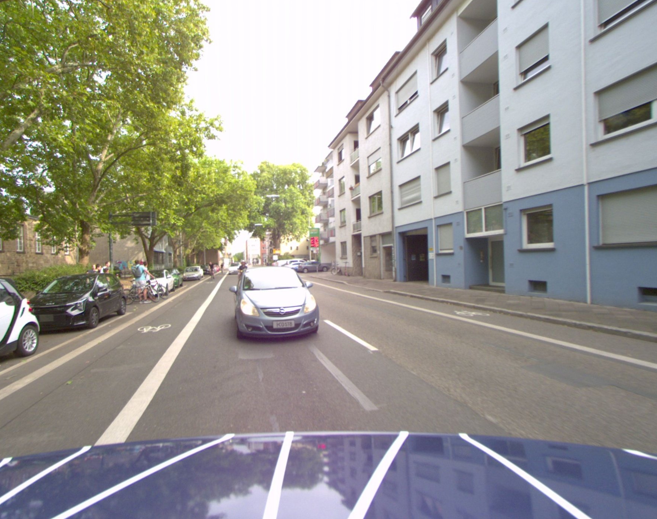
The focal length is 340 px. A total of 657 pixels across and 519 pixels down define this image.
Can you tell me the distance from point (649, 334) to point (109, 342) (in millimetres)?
11248

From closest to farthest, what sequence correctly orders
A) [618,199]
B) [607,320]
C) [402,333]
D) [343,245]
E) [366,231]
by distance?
1. [402,333]
2. [607,320]
3. [618,199]
4. [366,231]
5. [343,245]

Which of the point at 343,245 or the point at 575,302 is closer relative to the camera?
the point at 575,302

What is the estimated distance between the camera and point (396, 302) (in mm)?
13829

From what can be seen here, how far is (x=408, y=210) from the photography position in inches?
772

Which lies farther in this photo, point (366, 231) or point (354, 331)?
point (366, 231)

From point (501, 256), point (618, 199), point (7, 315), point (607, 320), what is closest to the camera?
point (7, 315)

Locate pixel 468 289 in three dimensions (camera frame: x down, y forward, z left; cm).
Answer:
(131, 1520, -586)

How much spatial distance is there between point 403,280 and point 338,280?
238 inches

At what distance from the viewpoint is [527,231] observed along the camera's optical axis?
1232 centimetres

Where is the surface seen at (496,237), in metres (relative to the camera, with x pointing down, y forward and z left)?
(-0.81, 13.62, -6.24)

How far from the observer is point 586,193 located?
1019 cm

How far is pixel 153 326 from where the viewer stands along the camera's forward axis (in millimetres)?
9049

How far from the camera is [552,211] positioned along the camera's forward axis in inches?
448

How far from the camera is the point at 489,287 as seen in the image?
15447 mm

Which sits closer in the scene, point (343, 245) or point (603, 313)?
point (603, 313)

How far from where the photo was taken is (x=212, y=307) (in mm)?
12472

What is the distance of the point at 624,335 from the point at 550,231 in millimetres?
5644

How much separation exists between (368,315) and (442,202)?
859 cm

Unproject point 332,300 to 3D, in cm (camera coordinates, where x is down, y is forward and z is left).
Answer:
(172, 1414, -11)

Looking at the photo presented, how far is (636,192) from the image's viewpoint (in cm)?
909

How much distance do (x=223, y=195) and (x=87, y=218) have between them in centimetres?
1717

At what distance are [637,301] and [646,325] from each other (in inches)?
52.7
